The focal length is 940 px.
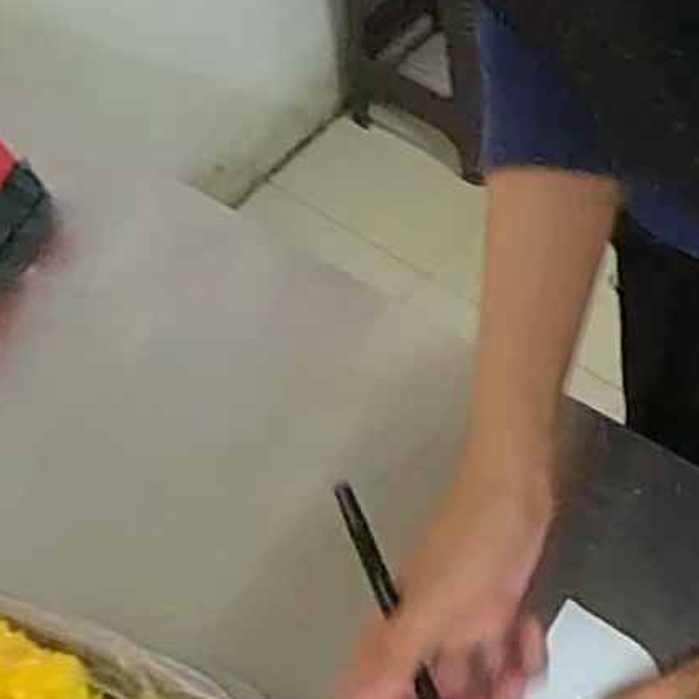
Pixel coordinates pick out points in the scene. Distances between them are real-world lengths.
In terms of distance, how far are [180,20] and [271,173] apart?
44.7cm

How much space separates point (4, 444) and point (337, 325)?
0.634 m

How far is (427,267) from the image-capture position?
69.48 inches

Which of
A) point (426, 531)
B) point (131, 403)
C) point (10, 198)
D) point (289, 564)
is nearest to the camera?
point (426, 531)

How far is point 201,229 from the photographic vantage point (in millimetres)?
1562

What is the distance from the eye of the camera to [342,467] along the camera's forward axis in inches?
68.50

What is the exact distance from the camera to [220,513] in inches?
64.35

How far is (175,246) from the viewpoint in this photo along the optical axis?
1.524 metres

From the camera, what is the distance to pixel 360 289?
1.820 m

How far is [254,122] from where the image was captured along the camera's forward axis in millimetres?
1686

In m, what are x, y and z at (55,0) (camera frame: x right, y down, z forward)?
(-0.376, -0.456, 1.242)

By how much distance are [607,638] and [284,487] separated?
1.231m

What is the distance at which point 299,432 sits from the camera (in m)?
1.720

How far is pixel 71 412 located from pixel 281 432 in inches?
15.30

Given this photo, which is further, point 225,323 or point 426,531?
point 225,323

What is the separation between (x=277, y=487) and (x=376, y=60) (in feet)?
2.764

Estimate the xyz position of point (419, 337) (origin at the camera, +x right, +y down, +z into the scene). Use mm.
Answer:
(137, -28, 1783)

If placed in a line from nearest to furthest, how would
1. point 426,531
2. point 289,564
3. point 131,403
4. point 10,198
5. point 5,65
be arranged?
point 426,531 < point 10,198 < point 5,65 < point 131,403 < point 289,564

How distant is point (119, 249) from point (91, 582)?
19.25 inches

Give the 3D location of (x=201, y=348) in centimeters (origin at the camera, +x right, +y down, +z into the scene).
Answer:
(-23.2, -0.9, 159.7)

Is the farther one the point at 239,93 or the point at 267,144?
the point at 267,144

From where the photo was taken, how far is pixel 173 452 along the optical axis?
1573 millimetres

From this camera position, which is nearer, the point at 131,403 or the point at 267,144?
the point at 131,403
